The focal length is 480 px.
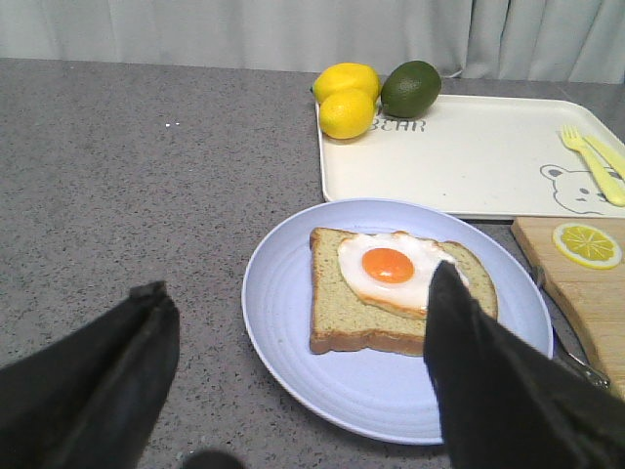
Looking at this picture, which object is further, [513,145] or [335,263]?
[513,145]

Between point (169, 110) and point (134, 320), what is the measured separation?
56.4 cm

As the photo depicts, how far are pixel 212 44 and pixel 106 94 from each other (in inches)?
6.60

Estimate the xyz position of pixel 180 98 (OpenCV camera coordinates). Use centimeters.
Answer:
(-17.7, -15.2, 64.0)

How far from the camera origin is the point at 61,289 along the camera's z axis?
0.378m

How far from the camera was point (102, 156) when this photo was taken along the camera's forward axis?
523mm

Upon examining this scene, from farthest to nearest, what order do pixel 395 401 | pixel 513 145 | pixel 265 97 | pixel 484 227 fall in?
1. pixel 265 97
2. pixel 513 145
3. pixel 484 227
4. pixel 395 401

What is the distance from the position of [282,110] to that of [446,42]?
287mm

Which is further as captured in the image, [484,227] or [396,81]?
[396,81]

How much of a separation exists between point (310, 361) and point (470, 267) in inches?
6.06

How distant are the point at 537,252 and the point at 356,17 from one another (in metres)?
0.437

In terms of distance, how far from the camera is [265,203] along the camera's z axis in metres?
0.479

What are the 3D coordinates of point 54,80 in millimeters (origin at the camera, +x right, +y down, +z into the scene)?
(-352, -179, 656)

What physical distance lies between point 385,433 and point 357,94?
0.384 m

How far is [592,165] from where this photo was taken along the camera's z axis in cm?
55.4

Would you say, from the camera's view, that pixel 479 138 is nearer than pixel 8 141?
No

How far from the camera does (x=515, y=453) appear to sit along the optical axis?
0.077 m

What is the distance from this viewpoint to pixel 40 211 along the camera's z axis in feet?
1.469

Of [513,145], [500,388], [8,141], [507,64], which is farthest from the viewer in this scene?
[507,64]

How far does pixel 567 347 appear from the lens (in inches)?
14.17

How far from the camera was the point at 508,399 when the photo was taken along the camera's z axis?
7.9cm

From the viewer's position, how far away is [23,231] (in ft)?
1.397

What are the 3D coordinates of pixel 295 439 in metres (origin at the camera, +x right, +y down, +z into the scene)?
(-0.011, 0.141, 0.300)
